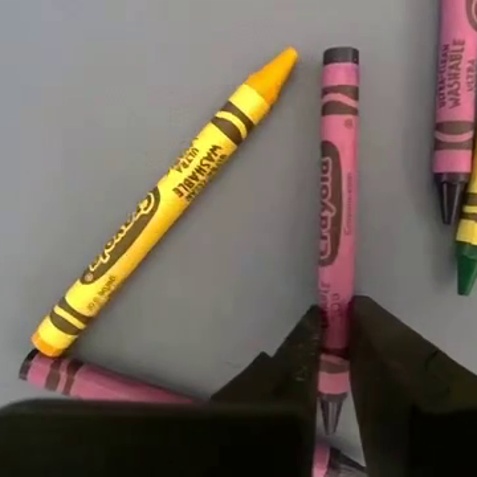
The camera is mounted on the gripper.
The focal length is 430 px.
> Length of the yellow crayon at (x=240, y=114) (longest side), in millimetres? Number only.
93
